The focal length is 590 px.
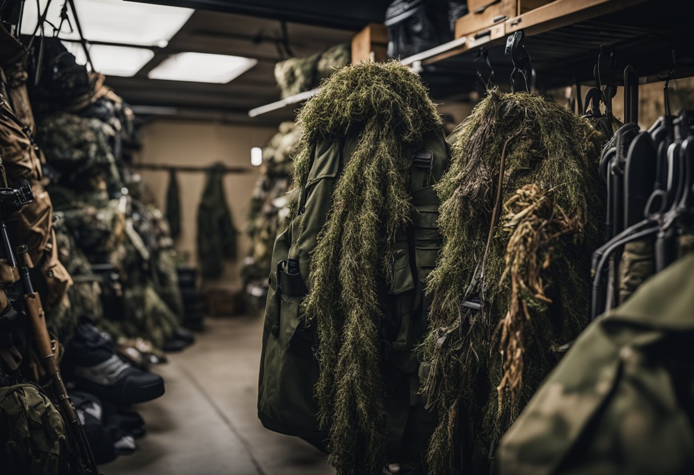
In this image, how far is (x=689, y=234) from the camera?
1.24 meters

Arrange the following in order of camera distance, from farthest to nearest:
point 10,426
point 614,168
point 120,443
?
point 120,443 > point 10,426 > point 614,168

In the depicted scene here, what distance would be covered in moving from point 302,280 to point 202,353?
3.89 meters

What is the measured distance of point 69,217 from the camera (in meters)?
4.03

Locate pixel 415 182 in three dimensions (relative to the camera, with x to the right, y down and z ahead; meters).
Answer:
(0.24, -0.19, 2.08)

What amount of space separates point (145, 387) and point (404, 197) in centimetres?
218

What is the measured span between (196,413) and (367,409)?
2.41m

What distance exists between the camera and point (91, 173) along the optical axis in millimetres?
4242

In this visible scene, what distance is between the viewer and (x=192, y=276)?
272 inches

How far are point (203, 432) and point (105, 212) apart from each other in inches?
68.6

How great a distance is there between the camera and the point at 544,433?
102cm

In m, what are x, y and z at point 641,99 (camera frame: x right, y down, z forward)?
(1.30, -0.61, 2.59)

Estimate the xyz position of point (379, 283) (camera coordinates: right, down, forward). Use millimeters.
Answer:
(115, 161, 2059)

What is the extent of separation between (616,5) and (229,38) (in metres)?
3.69

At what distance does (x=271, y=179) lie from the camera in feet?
18.1

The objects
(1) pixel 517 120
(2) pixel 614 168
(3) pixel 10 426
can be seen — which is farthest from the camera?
(3) pixel 10 426

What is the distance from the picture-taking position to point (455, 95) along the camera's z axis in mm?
4066

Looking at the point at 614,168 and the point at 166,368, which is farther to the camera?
the point at 166,368

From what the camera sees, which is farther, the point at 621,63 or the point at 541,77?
the point at 541,77

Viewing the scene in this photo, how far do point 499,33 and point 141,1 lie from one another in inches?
74.2

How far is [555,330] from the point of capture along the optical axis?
1.62m

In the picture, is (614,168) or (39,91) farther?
(39,91)

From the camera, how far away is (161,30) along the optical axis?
4547mm
